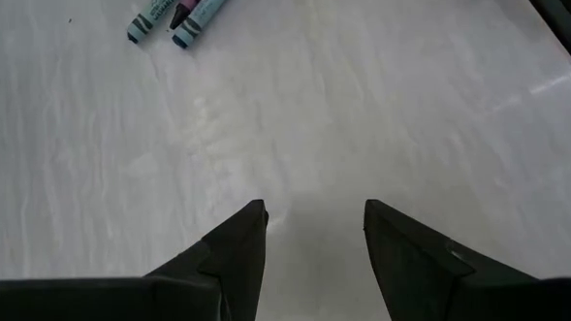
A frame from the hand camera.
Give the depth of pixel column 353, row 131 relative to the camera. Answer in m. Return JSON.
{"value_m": 0.141}

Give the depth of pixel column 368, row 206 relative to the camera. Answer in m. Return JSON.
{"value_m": 0.102}

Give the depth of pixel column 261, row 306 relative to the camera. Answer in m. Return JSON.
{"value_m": 0.134}

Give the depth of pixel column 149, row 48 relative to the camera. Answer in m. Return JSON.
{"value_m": 0.175}

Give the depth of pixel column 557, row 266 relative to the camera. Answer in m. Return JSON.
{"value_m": 0.114}

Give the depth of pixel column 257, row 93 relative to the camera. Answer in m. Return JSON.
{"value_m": 0.155}

